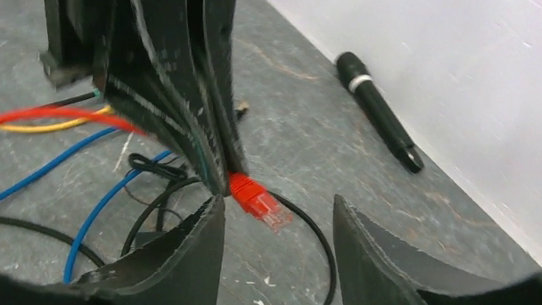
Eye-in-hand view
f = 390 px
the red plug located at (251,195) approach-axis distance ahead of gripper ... 2.4 cm
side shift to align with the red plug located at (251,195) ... 1.4 cm left
